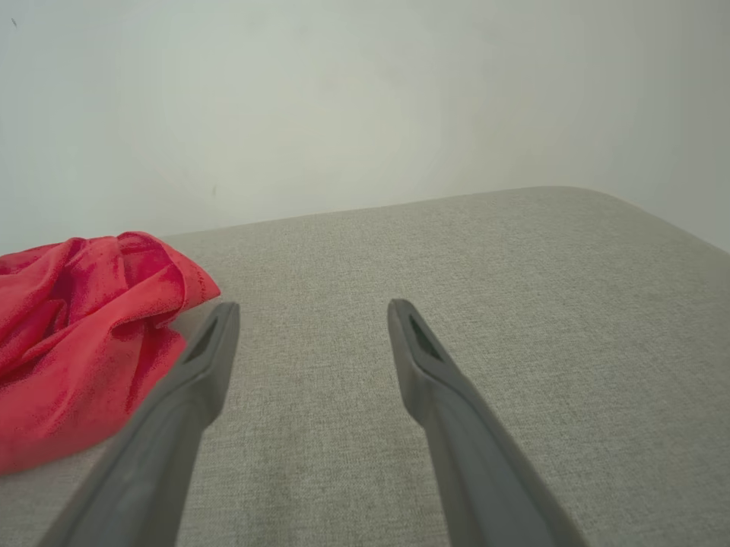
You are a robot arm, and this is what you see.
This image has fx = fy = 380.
Q1. Which sits in front relative to the camera, the spot at pixel (394, 391) or the spot at pixel (31, 168)? Format: JSON
A1. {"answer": "spot at pixel (394, 391)"}

Q2. How much distance separates the camera from the spot at pixel (182, 181)? (in mm) Format: JSON
A2. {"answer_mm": 541}

Q3. How far off is the garment at (14, 343) from whoever took this picture? (in mm) Format: JSON
A3. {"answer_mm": 165}

Q4. Camera distance of the spot at pixel (36, 343)? (in mm) Format: JSON
A4. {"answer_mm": 170}

Q5. Camera-to-spot at pixel (26, 85) range? (in mm) Format: JSON
A5. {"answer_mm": 454}

Q6. Which one is less deep in the scene, the spot at pixel (433, 254) or the spot at pixel (6, 170)? Format: JSON
A6. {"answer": "spot at pixel (433, 254)"}

Q7. how far is it the spot at pixel (433, 254) to the garment at (14, 343)
(in mm) Format: JSON
A7. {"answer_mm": 273}

Q8. Please compute the straight-line distance between the spot at pixel (31, 168) and the spot at pixel (182, 181). (in mm) Format: JSON
A8. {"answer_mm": 216}

